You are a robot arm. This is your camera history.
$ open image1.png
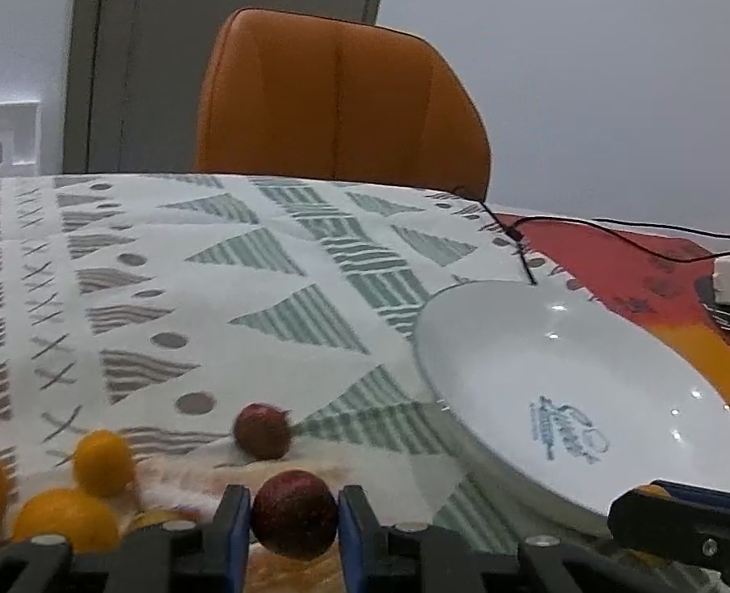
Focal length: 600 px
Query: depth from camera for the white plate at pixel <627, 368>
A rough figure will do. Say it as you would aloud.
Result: Thirty-six centimetres.
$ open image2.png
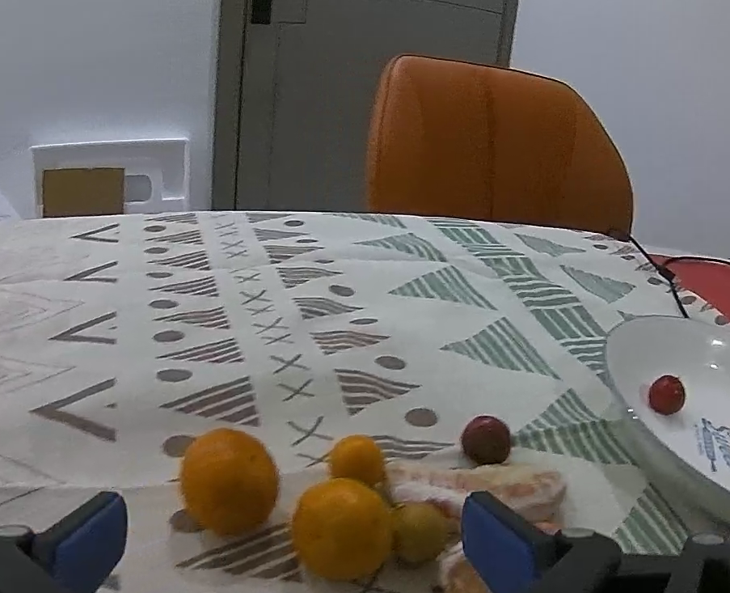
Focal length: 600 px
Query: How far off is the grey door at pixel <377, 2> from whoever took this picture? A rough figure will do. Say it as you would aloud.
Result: One hundred fifty-eight centimetres.
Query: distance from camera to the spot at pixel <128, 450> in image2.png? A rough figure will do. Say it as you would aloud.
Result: Twenty-five centimetres.
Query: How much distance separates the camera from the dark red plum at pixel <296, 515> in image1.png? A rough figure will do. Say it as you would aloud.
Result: Thirteen centimetres.
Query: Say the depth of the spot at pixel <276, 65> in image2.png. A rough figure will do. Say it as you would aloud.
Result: One hundred fifty-nine centimetres.
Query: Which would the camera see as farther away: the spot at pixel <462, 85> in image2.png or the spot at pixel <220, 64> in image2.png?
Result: The spot at pixel <220, 64> in image2.png.
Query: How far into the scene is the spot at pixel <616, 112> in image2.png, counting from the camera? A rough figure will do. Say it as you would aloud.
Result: One hundred thirty-two centimetres.
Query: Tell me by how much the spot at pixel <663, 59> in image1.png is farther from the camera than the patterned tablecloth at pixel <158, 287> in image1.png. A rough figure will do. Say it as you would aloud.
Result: Fifty-seven centimetres.
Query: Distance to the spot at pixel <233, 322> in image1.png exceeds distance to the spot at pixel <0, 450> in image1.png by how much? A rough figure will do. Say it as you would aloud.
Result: Twelve centimetres.
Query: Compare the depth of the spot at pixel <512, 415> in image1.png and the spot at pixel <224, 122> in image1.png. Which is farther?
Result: The spot at pixel <224, 122> in image1.png.
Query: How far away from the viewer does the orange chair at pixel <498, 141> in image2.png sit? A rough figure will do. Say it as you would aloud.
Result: Eighty-nine centimetres.
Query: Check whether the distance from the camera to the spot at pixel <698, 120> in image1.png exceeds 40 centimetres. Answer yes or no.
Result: Yes.
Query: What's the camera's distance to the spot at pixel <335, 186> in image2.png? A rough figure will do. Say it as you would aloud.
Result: One hundred eighty centimetres.
